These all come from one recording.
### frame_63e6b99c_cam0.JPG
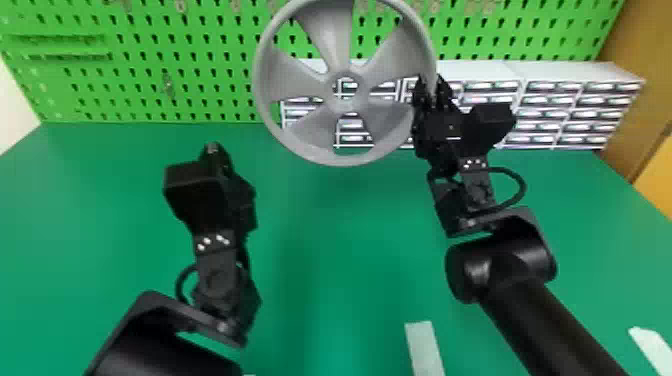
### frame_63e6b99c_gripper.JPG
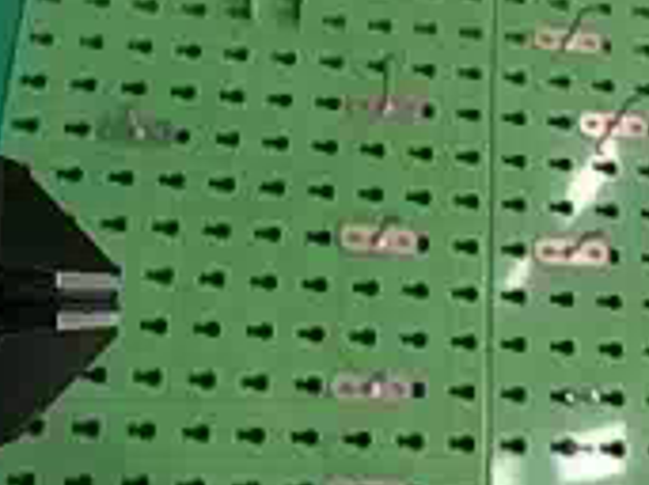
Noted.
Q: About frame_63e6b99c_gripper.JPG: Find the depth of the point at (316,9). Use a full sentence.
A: The point at (316,9) has a depth from the camera of 0.917 metres.
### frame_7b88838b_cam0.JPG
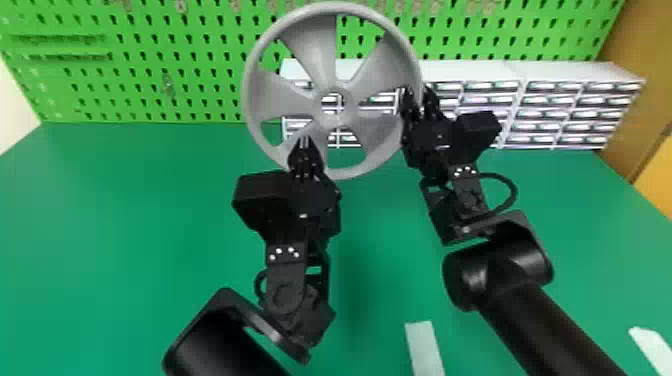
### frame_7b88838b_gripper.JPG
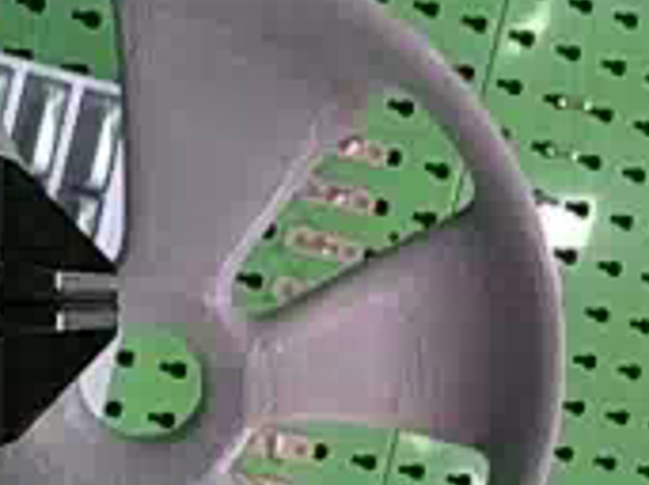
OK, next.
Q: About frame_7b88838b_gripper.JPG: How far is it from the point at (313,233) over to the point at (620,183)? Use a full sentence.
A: The segment joining the point at (313,233) and the point at (620,183) has a length of 0.316 metres.
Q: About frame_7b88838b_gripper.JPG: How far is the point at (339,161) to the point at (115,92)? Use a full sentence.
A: The distance of the point at (339,161) from the point at (115,92) is about 0.233 metres.
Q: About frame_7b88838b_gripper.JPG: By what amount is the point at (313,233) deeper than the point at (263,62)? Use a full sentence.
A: From the viewpoint, the point at (313,233) is farther than the point at (263,62) by approximately 0.549 metres.
